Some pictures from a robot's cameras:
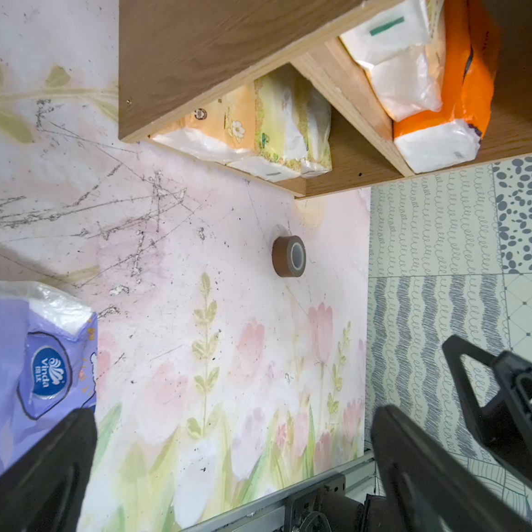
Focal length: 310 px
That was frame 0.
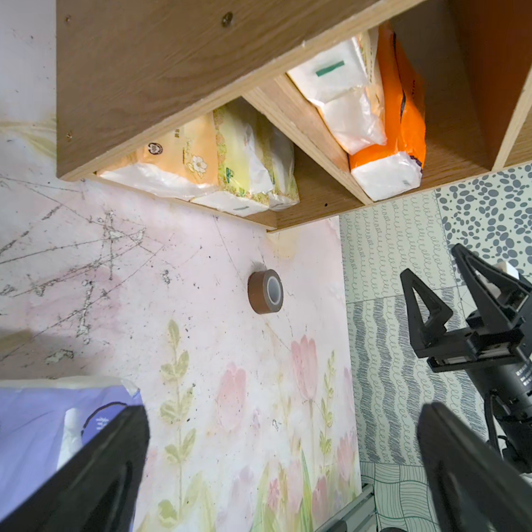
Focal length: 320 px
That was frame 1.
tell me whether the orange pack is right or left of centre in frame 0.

right

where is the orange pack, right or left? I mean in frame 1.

right

